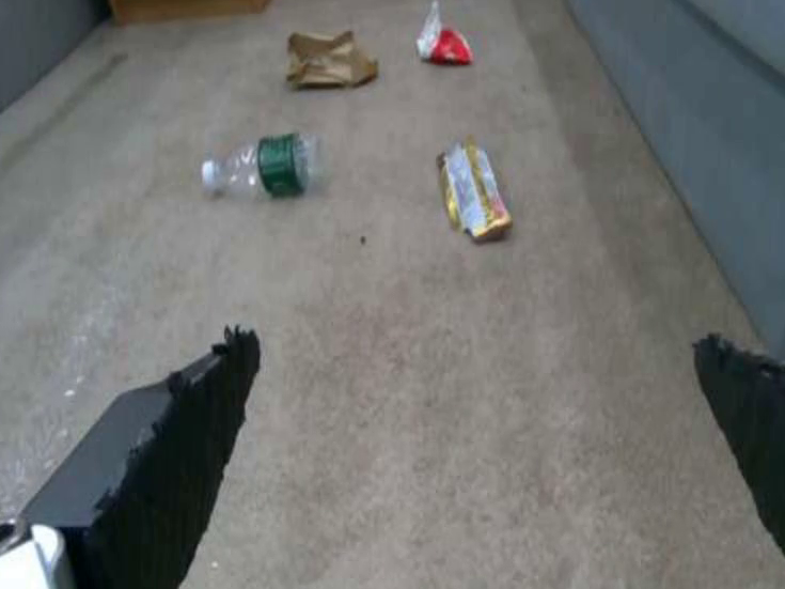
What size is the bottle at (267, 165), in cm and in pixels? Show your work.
Physical size ≈ 17.2 cm
Edge pixels: (202, 168), (319, 163)
Apparent size = √((319 - 202)² + (168 - 163)²) = 117 px
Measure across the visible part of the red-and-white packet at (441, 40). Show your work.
Physical size ≈ 9.0 cm
Edge pixels: (420, 56), (455, 30)
Apparent size = √((455 - 420)² + (56 - 30)²) = 44 px
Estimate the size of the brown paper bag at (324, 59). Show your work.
Physical size ≈ 15.9 cm
Edge pixels: (290, 61), (371, 58)
Apparent size = √((371 - 290)² + (61 - 58)²) = 81 px
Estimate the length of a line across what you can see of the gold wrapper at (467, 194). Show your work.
Physical size ≈ 7.0 cm
Edge pixels: (445, 203), (495, 184)
Apparent size = √((495 - 445)² + (203 - 184)²) = 53 px
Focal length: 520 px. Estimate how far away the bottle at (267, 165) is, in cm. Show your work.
Distance from the camera = focal length × physical size / apparent size = 520 × 17.2 / 117 = 76.4 cm
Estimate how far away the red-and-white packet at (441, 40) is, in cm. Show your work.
Distance from the camera = focal length × physical size / apparent size = 520 × 9.0 / 44 = 106.4 cm
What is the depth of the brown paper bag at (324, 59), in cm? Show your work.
Distance from the camera = focal length × physical size / apparent size = 520 × 15.9 / 81 = 102.1 cm
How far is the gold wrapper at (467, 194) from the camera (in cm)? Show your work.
Distance from the camera = focal length × physical size / apparent size = 520 × 7.0 / 53 = 68.7 cm
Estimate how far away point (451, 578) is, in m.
0.39
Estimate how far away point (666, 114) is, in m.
0.73
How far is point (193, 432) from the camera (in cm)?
8.8
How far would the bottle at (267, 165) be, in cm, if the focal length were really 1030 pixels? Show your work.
Distance from the camera = focal length × physical size / apparent size = 1030 × 17.2 / 117 = 151.4 cm
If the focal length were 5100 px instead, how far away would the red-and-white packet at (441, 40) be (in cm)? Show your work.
Distance from the camera = focal length × physical size / apparent size = 5100 × 9.0 / 44 = 1043.2 cm
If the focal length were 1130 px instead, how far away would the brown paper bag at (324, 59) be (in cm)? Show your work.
Distance from the camera = focal length × physical size / apparent size = 1130 × 15.9 / 81 = 221.8 cm
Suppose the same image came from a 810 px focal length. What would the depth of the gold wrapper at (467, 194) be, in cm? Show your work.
Distance from the camera = focal length × physical size / apparent size = 810 × 7.0 / 53 = 107.0 cm
